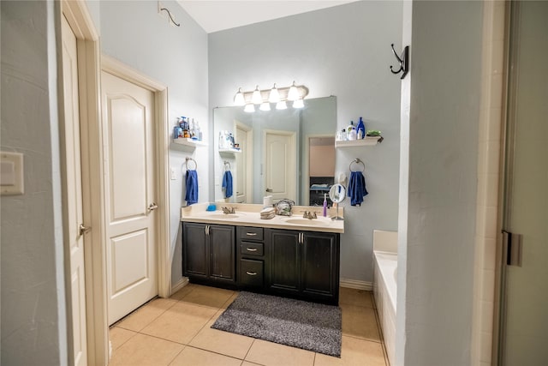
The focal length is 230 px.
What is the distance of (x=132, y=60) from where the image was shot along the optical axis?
1.86m

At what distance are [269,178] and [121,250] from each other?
1.65 meters

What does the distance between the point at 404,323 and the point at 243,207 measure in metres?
2.24

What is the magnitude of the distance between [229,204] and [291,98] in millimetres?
1509

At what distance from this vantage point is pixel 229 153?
2924 mm

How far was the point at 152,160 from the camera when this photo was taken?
86.6 inches

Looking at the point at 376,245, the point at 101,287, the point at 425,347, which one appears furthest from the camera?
the point at 376,245

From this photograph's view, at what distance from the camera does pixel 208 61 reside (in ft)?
9.48

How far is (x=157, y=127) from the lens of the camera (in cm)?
221

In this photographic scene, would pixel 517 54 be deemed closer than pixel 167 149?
Yes

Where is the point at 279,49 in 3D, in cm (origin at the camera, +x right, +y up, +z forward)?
(7, 156, 264)

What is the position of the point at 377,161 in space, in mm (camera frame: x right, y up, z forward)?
(1092, 227, 2389)

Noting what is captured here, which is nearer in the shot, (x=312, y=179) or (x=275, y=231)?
(x=275, y=231)

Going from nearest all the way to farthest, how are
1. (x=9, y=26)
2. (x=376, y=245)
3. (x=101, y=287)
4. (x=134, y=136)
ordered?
1. (x=9, y=26)
2. (x=101, y=287)
3. (x=134, y=136)
4. (x=376, y=245)

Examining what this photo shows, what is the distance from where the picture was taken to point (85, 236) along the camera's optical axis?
138 centimetres

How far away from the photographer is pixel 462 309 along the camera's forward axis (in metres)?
0.78

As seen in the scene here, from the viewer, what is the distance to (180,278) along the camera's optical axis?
2502mm

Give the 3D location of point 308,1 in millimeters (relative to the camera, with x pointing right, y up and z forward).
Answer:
(362, 1893, 2354)

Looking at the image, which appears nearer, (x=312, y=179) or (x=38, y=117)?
(x=38, y=117)

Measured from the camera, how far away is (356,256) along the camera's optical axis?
250cm

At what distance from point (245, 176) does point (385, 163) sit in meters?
1.63

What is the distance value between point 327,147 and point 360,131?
40 cm

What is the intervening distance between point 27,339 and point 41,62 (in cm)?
81
